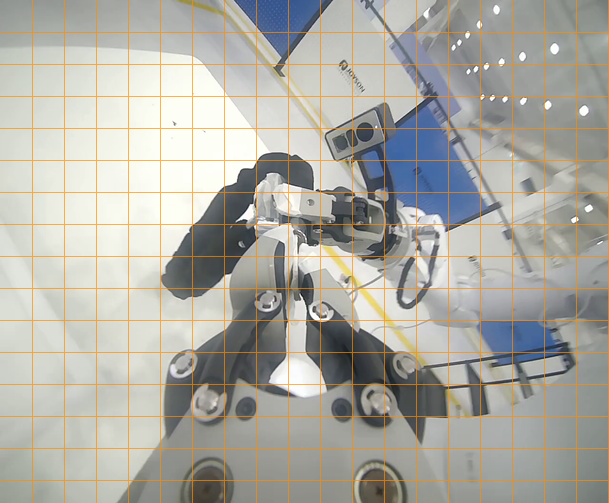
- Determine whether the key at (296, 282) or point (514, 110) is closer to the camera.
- The key at (296, 282).
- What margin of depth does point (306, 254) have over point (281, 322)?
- 0.03 metres.
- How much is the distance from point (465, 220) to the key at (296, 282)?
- 3.48 metres.
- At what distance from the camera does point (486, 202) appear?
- 2.63 metres.
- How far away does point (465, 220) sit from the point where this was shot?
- 2.82 metres.
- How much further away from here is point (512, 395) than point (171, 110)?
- 3.37 metres.
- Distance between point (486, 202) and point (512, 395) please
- 3.88 metres.
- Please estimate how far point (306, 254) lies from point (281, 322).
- 0.04 metres.
